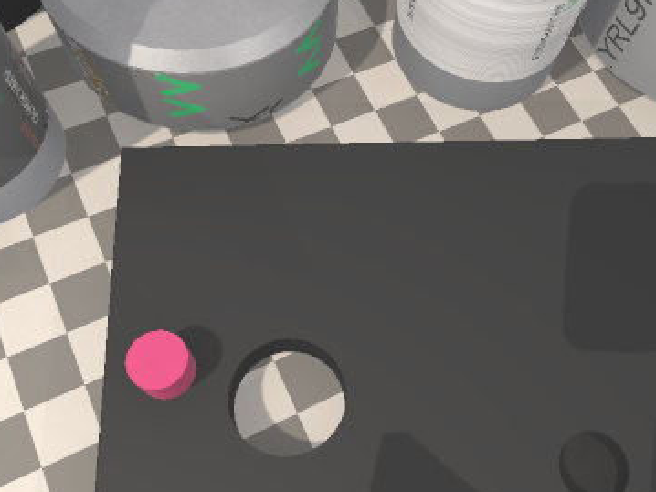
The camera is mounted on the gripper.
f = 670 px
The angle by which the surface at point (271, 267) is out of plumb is 90°.
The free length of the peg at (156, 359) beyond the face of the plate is 1.1 cm.
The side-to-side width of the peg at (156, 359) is 1.4 cm.
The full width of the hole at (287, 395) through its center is 2.8 cm.
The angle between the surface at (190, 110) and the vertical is 0°.
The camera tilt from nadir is 24°.
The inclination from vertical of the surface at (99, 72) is 0°.
